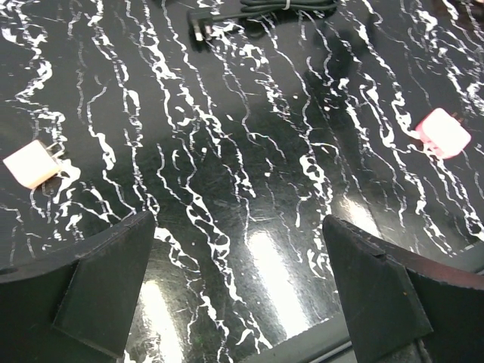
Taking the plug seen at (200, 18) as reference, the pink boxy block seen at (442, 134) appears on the right side in the photo.
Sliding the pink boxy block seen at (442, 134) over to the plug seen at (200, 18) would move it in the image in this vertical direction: up.
